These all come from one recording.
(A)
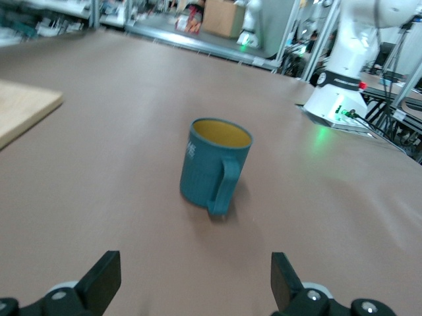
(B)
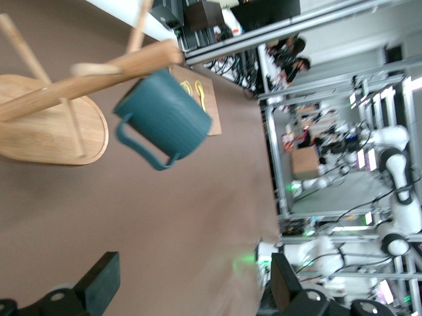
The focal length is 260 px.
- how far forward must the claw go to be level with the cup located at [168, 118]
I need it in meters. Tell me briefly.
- Close to 0.122 m.
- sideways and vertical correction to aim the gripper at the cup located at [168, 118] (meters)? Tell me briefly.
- It needs 0.038 m to the left and 0.097 m up.
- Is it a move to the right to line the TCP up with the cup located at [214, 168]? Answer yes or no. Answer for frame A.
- yes
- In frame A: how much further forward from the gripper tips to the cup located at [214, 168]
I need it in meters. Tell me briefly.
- 0.139 m.
